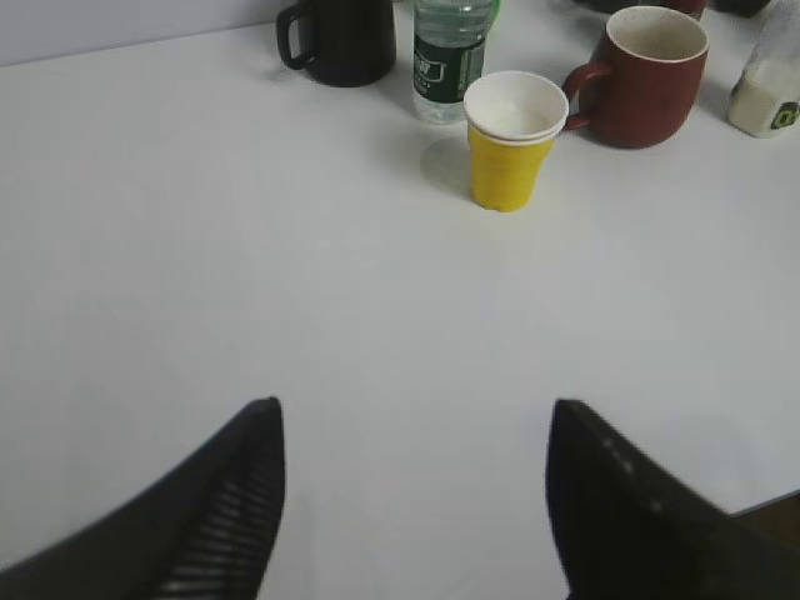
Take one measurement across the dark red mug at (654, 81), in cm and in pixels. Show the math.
True size ≈ 8.5 cm
Endpoints: (591, 60), (696, 95)
Size in the image = √((696 - 591)² + (95 - 60)²) = 111 px
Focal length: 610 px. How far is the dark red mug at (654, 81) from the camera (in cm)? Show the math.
Depth = focal length · true size / size in the image = 610 · 8.5 / 111 = 46.7 cm
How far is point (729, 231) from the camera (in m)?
0.46
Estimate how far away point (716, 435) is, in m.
0.35
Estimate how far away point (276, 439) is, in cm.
11.2
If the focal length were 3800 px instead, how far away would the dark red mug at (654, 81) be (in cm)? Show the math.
Depth = focal length · true size / size in the image = 3800 · 8.5 / 111 = 291.0 cm
